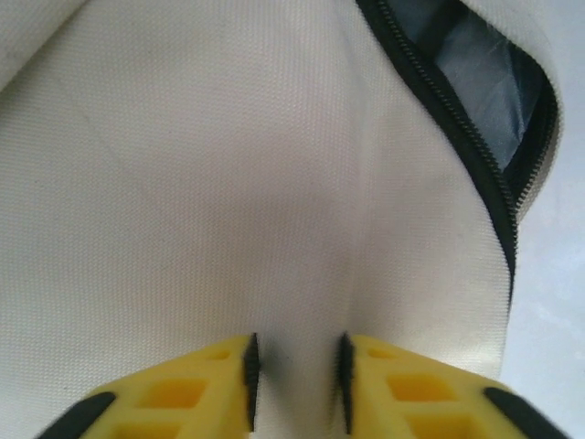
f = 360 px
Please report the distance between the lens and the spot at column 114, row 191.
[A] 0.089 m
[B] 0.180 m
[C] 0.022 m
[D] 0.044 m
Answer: A
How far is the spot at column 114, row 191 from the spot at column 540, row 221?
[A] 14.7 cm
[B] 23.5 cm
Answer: A
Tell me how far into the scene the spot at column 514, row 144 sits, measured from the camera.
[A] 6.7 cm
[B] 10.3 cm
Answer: B
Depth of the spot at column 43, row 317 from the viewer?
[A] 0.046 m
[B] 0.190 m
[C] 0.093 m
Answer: C
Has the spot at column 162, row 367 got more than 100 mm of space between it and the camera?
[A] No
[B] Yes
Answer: A
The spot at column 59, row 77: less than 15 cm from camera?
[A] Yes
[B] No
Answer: A
